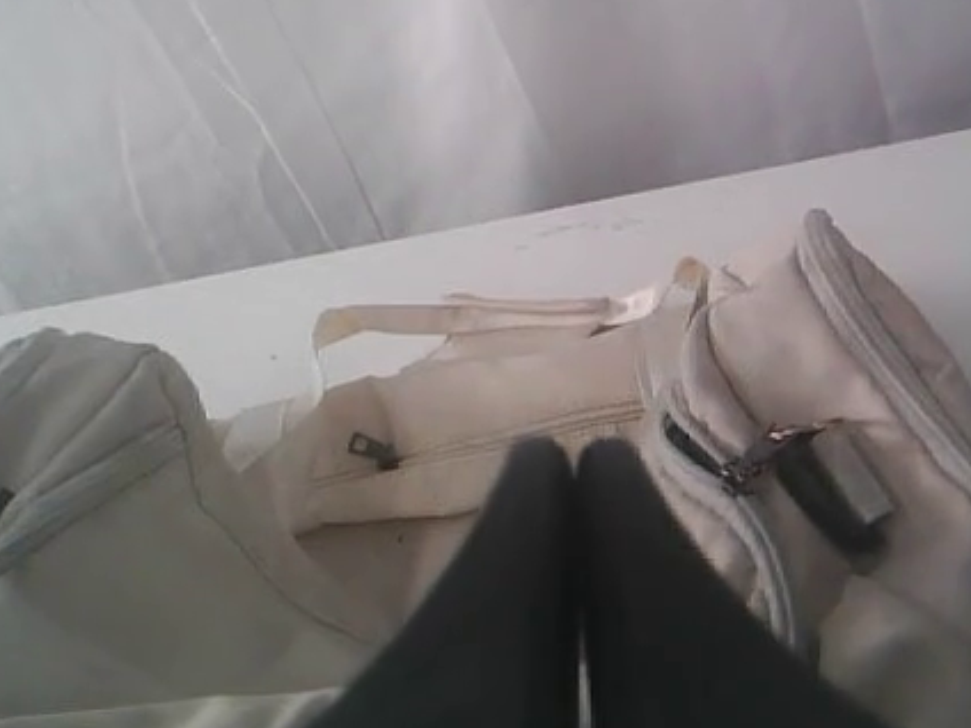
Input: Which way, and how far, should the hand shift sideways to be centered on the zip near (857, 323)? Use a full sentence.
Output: The horizontal offset in the image from the tool tip to the zip near (857, 323) is 10.8 cm to the right.
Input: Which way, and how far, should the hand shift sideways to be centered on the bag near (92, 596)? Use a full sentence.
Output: The horizontal offset in the image from the tool tip to the bag is 17.6 cm to the left.
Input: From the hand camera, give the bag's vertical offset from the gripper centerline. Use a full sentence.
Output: The up/down offset of the bag from the tool axis, in the tool frame, is 21.4 cm down.
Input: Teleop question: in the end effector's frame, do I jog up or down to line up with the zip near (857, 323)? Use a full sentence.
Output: For pointing at the zip near (857, 323), the required vertical shift in the gripper's own frame is down.
